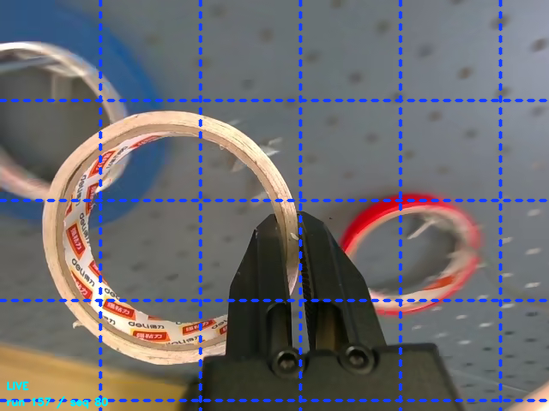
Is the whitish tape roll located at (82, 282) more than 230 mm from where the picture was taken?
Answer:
no
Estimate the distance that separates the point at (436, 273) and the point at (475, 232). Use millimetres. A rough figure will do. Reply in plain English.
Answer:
Around 48 mm.
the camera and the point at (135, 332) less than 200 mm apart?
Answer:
yes
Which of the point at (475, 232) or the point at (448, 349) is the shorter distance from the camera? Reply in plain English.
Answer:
That would be the point at (475, 232).
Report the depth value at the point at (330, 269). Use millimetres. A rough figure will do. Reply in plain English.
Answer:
93 mm from the camera.
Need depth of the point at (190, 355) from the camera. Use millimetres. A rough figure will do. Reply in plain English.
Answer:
Its depth is about 132 mm.
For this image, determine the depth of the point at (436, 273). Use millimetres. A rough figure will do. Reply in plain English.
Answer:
That's 288 mm.
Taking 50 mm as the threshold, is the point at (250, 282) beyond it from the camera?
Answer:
yes
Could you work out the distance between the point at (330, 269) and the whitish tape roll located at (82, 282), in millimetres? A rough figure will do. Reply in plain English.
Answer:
101 mm
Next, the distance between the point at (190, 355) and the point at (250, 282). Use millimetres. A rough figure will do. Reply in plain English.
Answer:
Just about 60 mm.
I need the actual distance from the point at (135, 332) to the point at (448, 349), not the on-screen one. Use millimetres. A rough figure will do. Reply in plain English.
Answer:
Roughly 332 mm.
